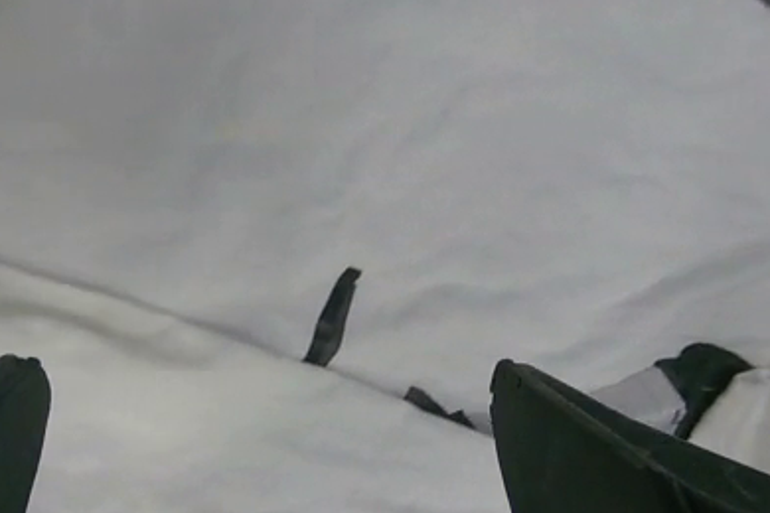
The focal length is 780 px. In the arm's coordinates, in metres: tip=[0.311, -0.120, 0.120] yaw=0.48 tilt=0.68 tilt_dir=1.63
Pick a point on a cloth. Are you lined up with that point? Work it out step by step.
Cloth: at (70, 83)
Where the gripper would land if lowered straight down: (163, 253)
Error right in the picture ≈ -0.026 m
Error up in the picture ≈ 0.053 m
Picture right, in the arm's axes = (cos(yaw), sin(yaw)) = (cos(0.48), sin(0.48)) = (0.887, 0.462)
Picture up, in the arm's axes = (-sin(yaw), cos(yaw)) = (-0.462, 0.887)
Move = error right · picture right + error up · picture up = -0.026 · (0.887, 0.462) + 0.053 · (-0.462, 0.887) = (-0.048, 0.035) m
New position = tip + move = (0.311, -0.120) + (-0.048, 0.035) = (0.263, -0.085) m
Distance to move = √((-0.048)² + 0.035²) = 0.059 m
Lined up (within 0.02 m)? 0.059 ≥ 0.02, so no
